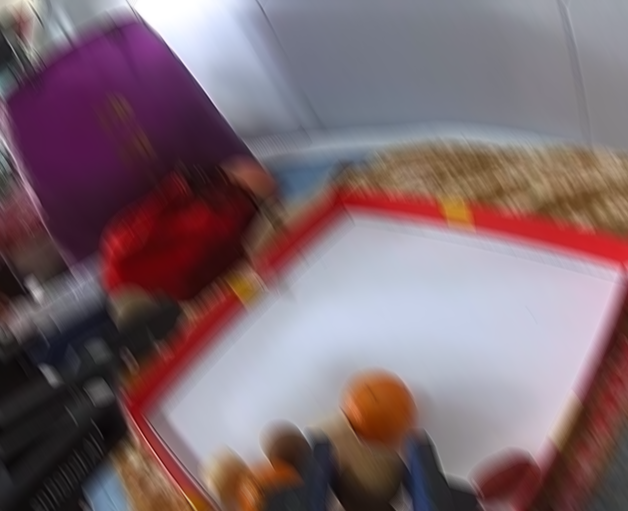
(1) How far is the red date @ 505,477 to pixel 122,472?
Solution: 25.1 cm.
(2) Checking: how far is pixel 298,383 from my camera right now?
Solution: 26.1 cm.
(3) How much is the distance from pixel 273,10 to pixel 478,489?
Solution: 58.2 cm.
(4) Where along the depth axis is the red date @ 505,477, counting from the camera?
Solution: 15.2 cm.
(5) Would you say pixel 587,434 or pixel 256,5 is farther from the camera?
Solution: Pixel 256,5.
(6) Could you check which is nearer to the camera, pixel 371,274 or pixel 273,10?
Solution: Pixel 371,274.
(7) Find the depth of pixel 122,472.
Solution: 25.3 cm.
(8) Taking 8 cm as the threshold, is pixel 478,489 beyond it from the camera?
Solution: Yes.
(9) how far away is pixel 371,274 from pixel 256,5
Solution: 44.5 cm.
